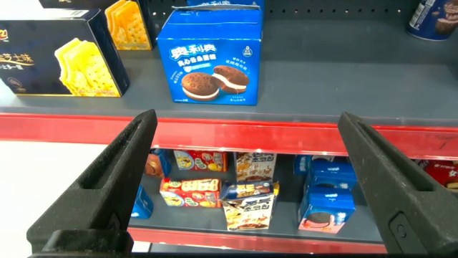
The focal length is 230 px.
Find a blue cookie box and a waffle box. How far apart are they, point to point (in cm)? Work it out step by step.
Blue cookie box: at (213, 36), depth ≈ 21.7 cm
Waffle box: at (61, 60), depth ≈ 26.0 cm
Offset in the image plane ≈ 17.4 cm
Depth offset = 26.0 - 21.7 = 4.3 cm
Straight-line distance = √(offset in the image plane² + depth offset²) = √(17.4² + 4.3²) = 17.9 cm
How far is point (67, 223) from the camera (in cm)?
6.5
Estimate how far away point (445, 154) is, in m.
0.264
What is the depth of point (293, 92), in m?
0.294
